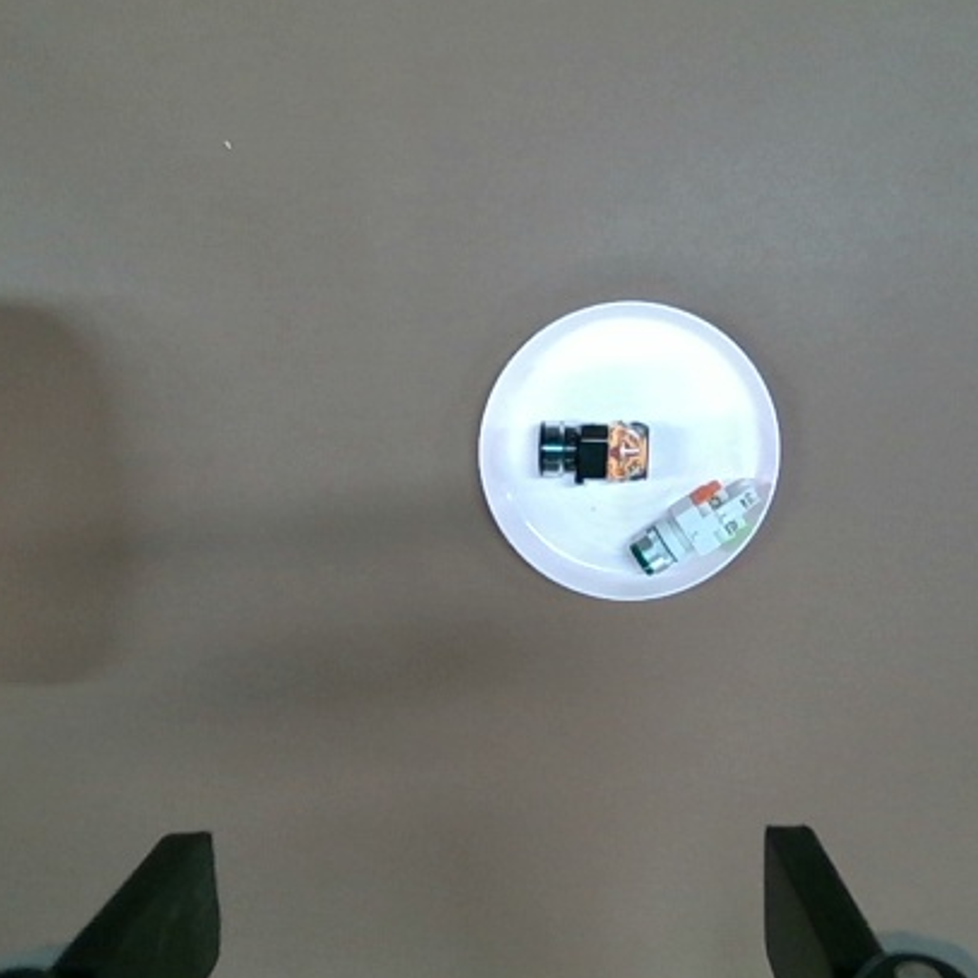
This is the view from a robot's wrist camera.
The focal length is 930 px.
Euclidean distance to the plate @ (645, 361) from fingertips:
0.445m
